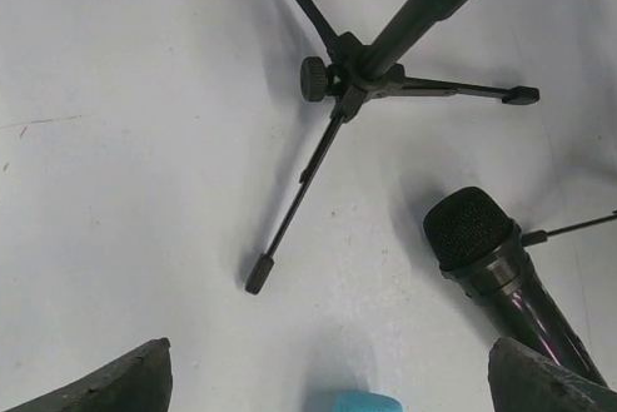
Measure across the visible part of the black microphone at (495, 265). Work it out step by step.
Actual span ~ 13.6 cm
Edge pixels: (436, 205), (595, 367)
Apparent span = sqrt((595 - 436)**2 + (367 - 205)**2) = 227 px
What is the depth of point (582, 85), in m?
0.354
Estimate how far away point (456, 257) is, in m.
0.291
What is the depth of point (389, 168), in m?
0.317
